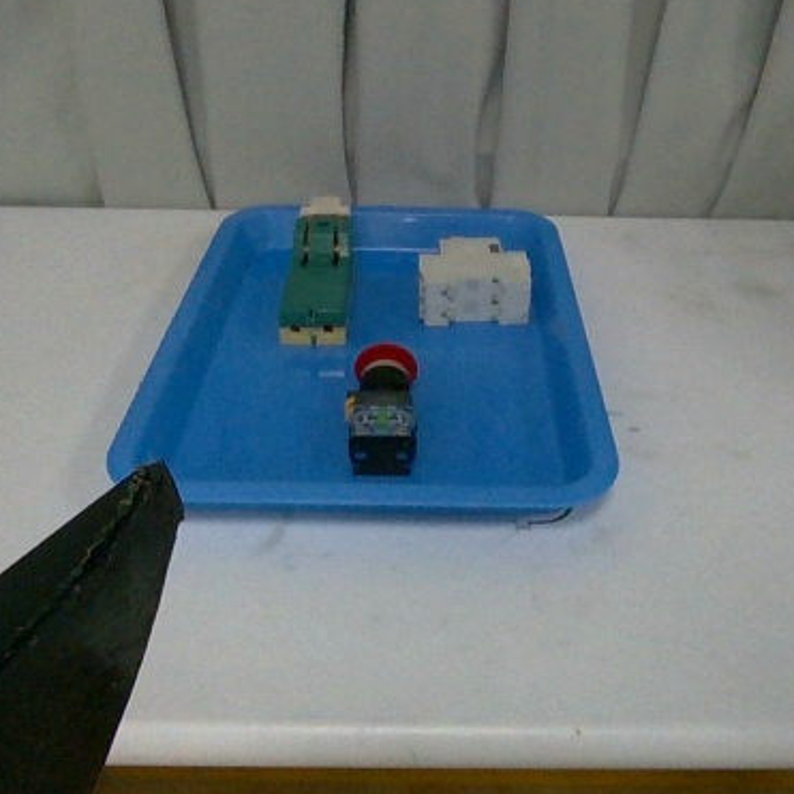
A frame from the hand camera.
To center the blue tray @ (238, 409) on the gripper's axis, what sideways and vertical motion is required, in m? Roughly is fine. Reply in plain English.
Go 0.12 m to the left and 0.25 m down.
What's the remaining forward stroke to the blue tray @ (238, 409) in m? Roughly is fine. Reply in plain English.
Around 0.33 m to go.
